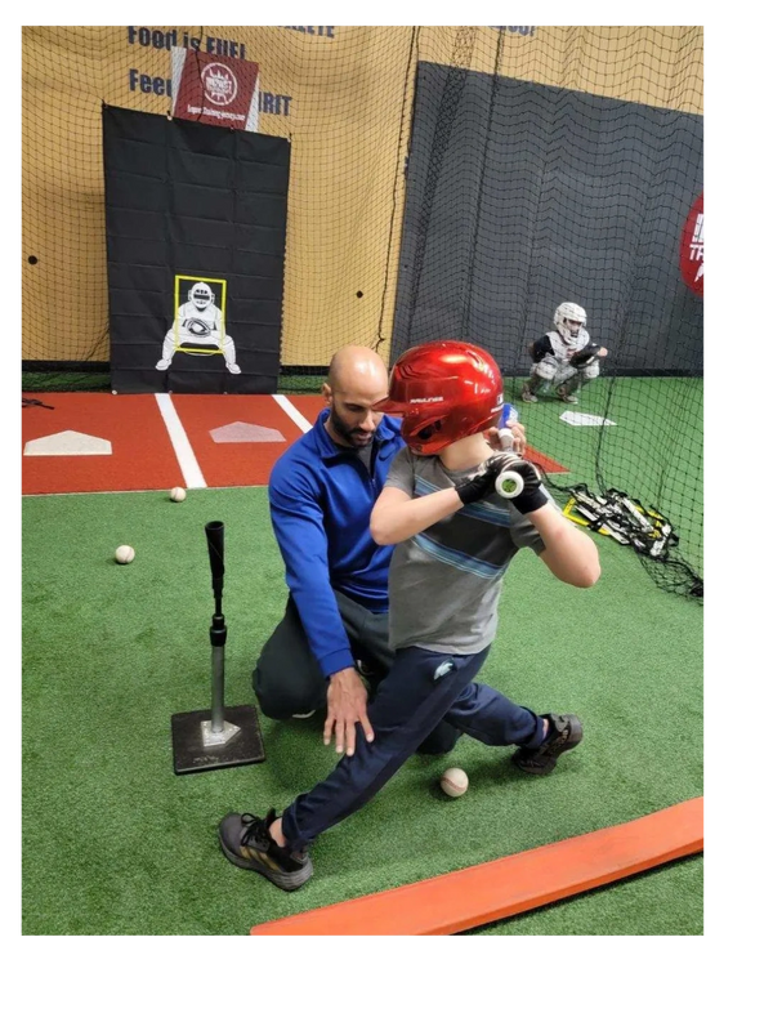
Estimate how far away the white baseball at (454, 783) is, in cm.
242.8
